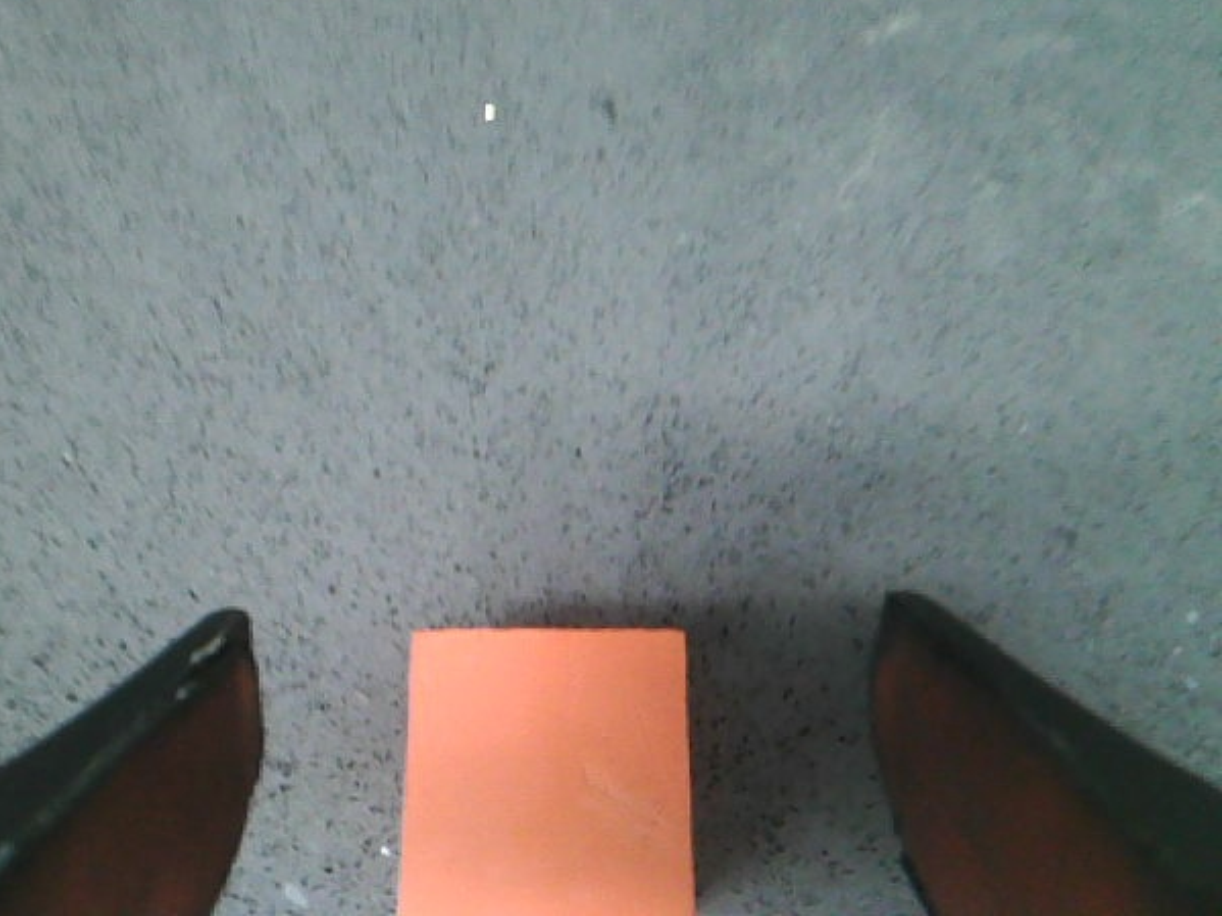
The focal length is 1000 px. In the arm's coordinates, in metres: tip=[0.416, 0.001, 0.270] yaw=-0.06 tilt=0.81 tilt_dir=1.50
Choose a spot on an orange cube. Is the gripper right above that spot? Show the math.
Orange cube: pixel (549, 774)
Where the gripper would land: (584, 768)
Gap right in the image ≈ -0.007 m
Gap up in the image ≈ 0.000 m
Image right, in the arm's axes = (cos(yaw), sin(yaw)) = (cos(-0.06), sin(-0.06)) = (0.998, -0.060)
Image up, in the arm's axes = (-sin(yaw), cos(yaw)) = (0.060, 0.998)
Move = gap right × image right + gap up × image up = -0.007 × (0.998, -0.060) + 0.000 × (0.060, 0.998) = (-0.007, 0.000) m
Goal = tip + move = (0.416, 0.001) + (-0.007, 0.000) = (0.409, 0.001) m
Length of the move = √((-0.007)² + 0.000²) = 0.007 m
Lined up (within 0.02 m)? 0.007 < 0.02, so yes
